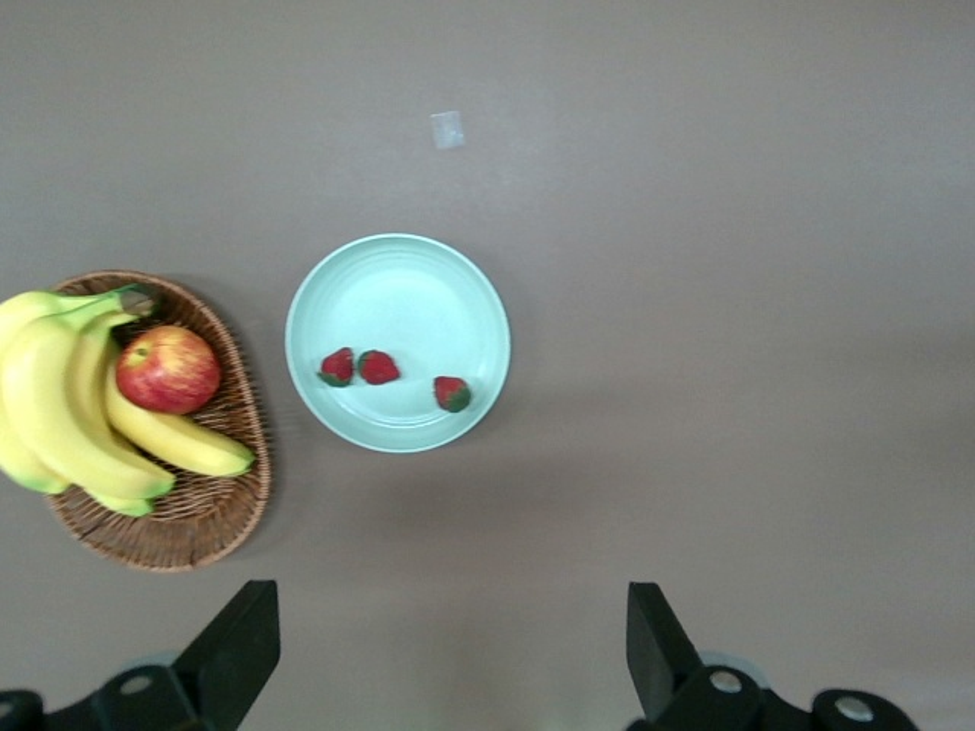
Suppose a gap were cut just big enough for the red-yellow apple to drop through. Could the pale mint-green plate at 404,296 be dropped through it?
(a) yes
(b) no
b
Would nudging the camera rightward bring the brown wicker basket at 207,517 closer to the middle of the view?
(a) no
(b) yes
a
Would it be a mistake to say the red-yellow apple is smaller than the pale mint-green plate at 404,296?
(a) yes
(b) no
b
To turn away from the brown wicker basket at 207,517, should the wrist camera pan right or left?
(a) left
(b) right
b
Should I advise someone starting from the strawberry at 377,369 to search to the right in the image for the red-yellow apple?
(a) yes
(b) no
b
